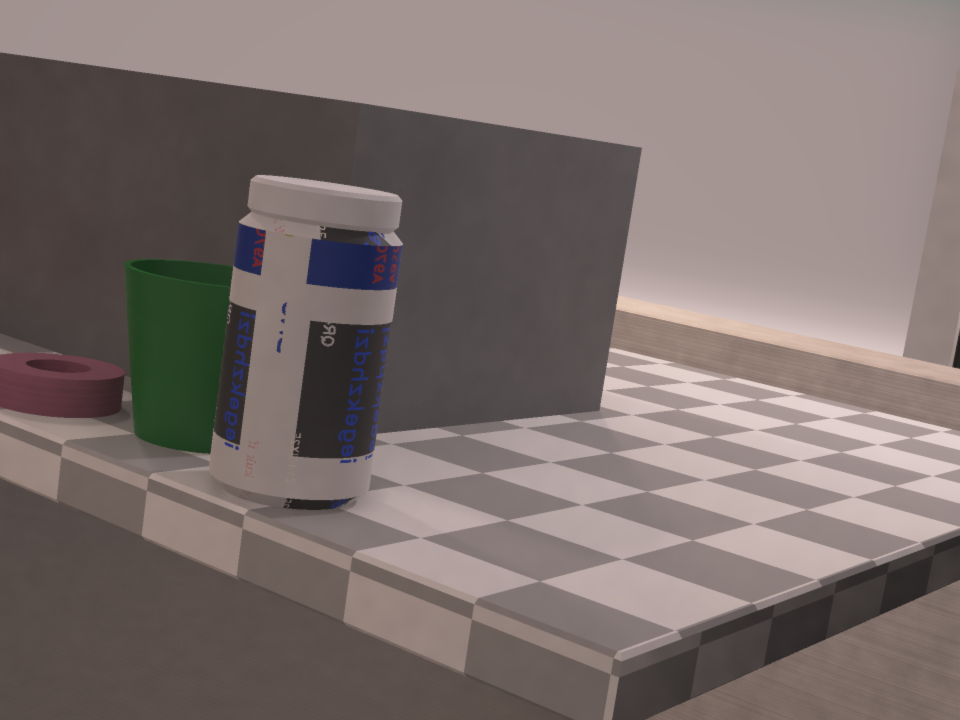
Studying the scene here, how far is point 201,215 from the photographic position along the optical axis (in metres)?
0.793

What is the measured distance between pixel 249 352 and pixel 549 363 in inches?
12.73

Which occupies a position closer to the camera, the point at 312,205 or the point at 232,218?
the point at 312,205

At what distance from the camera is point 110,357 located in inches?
33.24

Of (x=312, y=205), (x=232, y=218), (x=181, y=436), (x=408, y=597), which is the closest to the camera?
(x=408, y=597)

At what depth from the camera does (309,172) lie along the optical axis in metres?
0.742

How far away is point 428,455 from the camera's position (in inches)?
29.44

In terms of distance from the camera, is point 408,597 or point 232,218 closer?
point 408,597

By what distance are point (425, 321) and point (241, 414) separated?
0.205 metres

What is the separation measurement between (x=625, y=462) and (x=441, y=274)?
143 millimetres

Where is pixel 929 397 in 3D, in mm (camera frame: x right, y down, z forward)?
(640, 53, 2095)

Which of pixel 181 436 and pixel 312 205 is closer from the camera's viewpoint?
pixel 312 205

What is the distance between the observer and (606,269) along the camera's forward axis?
0.921 meters

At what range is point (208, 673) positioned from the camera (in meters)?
2.456

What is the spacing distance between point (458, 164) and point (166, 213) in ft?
0.540

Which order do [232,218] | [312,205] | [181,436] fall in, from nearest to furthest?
[312,205] < [181,436] < [232,218]

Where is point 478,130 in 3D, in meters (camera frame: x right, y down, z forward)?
(-0.001, -0.124, 0.795)

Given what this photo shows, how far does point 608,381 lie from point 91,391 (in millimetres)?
458

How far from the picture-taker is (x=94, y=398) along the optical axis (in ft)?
2.361

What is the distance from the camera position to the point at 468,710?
2462 mm

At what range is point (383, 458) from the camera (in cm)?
72.6

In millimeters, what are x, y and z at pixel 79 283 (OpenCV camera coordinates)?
(-234, -45, 860)

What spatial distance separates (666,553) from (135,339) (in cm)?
26.2
